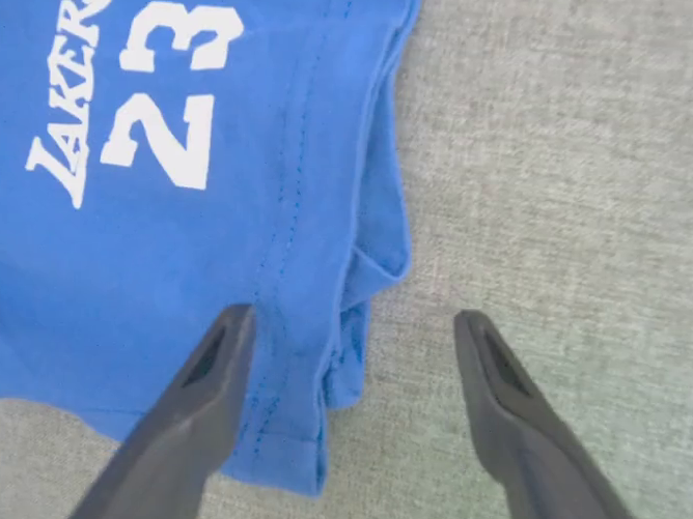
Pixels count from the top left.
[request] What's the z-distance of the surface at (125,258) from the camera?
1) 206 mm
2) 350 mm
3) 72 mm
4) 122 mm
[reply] 4
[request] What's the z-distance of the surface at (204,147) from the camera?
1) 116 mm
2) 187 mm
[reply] 1
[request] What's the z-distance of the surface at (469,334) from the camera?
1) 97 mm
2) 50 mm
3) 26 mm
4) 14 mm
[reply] 1
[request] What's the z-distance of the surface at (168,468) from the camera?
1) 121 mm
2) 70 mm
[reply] 2
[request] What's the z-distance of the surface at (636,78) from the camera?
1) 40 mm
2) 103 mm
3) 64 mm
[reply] 2
